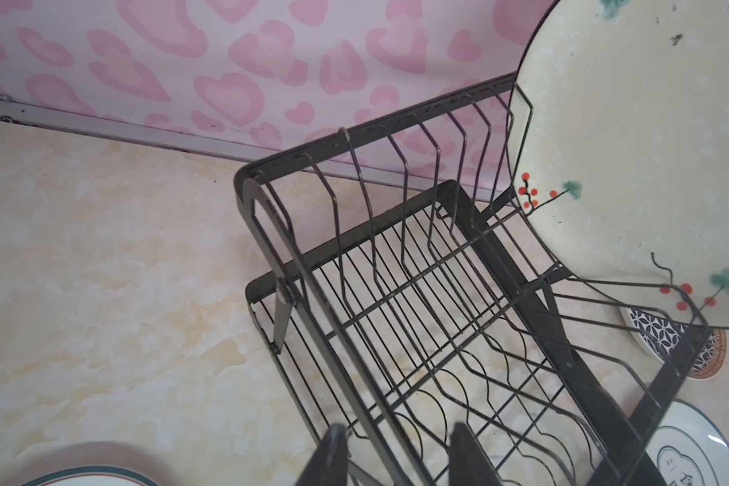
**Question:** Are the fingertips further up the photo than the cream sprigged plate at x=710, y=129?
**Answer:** no

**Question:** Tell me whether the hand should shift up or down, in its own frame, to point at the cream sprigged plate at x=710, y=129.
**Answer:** up

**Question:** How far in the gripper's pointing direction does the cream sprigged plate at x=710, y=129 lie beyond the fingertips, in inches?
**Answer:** 5 inches

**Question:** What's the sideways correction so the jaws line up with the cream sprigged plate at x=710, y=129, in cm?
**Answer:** 16 centimetres to the right

